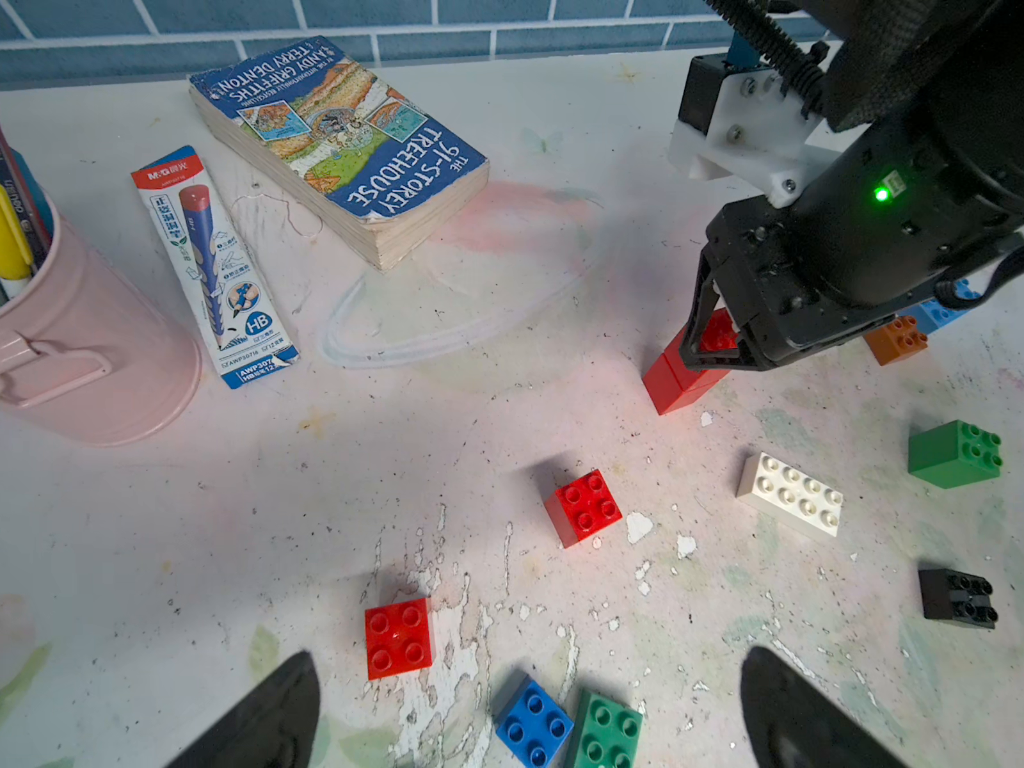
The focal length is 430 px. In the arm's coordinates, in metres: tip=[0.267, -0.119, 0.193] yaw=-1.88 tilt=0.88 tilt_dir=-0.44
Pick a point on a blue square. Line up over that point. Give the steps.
Blue square: at (532, 724)
Going straight down, the gripper lands at: (482, 623)
Gap right in the picture ≈ 0.029 m
Gap up in the picture ≈ -0.047 m
Picture right, in the arm's axes = (cos(yaw), sin(yaw)) = (cos(-1.88), sin(-1.88)) = (-0.304, -0.953)
Picture up, in the arm's axes = (-sin(yaw), cos(yaw)) = (0.953, -0.304)
Move = gap right × picture right + gap up × picture up = 0.029 × (-0.304, -0.953) + (-0.047) × (0.953, -0.304) = (-0.054, -0.013) m
Target = tip + move = (0.267, -0.119) + (-0.054, -0.013) = (0.213, -0.132) m
Distance to move = √((-0.054)² + (-0.013)²) = 0.056 m
Lined up before moving (within 0.02 m)? 0.056 ≥ 0.02, so no
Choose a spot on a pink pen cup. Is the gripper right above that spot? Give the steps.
Pink pen cup: at (76, 358)
Going straight down, the gripper lands at: (482, 623)
Gap right in the picture ≈ -0.201 m
Gap up in the picture ≈ 0.111 m
Picture right, in the arm's axes = (cos(yaw), sin(yaw)) = (cos(-1.88), sin(-1.88)) = (-0.304, -0.953)
Picture up, in the arm's axes = (-sin(yaw), cos(yaw)) = (0.953, -0.304)
Move = gap right × picture right + gap up × picture up = -0.201 × (-0.304, -0.953) + 0.111 × (0.953, -0.304) = (0.167, 0.158) m
Target = tip + move = (0.267, -0.119) + (0.167, 0.158) = (0.434, 0.039) m
Distance to move = √(0.167² + 0.158²) = 0.230 m
Lined up (within 0.02 m)? 0.230 ≥ 0.02, so no
